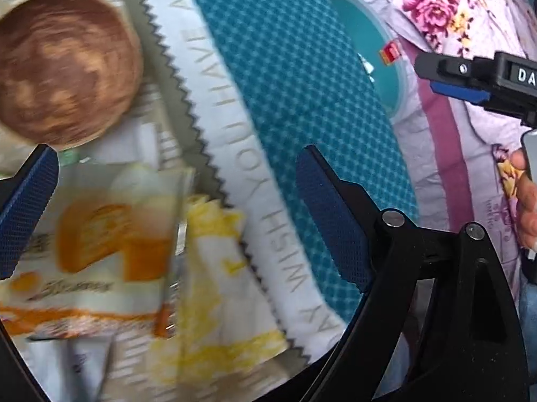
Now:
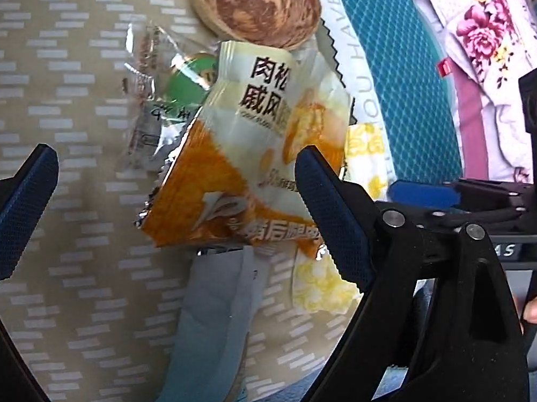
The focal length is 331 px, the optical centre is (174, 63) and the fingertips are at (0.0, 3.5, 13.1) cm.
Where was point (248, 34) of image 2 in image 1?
[64, 118]
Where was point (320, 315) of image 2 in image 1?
[183, 387]
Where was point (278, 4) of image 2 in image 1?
[101, 71]
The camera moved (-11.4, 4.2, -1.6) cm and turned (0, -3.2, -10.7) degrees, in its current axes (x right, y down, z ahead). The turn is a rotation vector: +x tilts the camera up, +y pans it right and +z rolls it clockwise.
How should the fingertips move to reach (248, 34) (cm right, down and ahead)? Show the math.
Same point in image 1: (64, 118)
Lens distortion: small
Corrected for the turn = (64, 118) rotated by (0, 3.2, 10.7) degrees = (76, 98)
Shift in x = 76 − 248 = -172 px
Pixels from centre = 76 − 174 = -98 px
Depth = (focal length × move right − pixels from centre × move ahead) ÷ shift = (331 × (-11.4) − (-98) × (-1.6)) ÷ (-172) = (-3773.4 − 156.8) ÷ (-172) = -3930.2 ÷ (-172) = 22.8 cm
Right of the camera = (x − centre x) × depth ÷ focal length = (248 − 174) × 22.8 ÷ 331 = 5.1 cm
Down from the camera = (y − centre y) × depth ÷ focal length = (34 − 63) × 22.8 ÷ 331 = -2.0 cm
Offset = (right, down, depth) − fingertips = (5.1, -2.0, 22.8) − (0.0, 3.5, 13.1) = (5.1, -5.5, 9.7) cm
Is that point where the fingertips would close? no
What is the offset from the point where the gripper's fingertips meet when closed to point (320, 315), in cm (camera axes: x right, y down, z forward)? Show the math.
Same point in image 1: (183, 387)
Lens distortion: too large to triangulate
Depth ≈ 15.2 cm
Right of the camera ≈ 9.5 cm
Down from the camera ≈ 16.5 cm
Offset = (right, down, depth) − fingertips = (9.5, 16.5, 15.2) − (0.0, 3.5, 13.1) = (9.5, 13.0, 2.1) cm
Is that point where the fingertips would close? no
